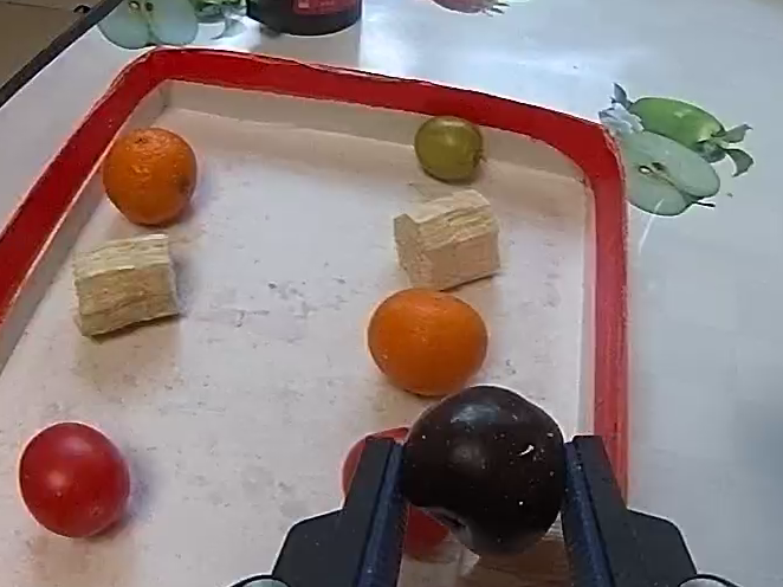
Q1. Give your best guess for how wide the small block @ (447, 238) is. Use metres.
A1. 0.035

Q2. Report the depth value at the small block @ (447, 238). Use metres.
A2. 0.242

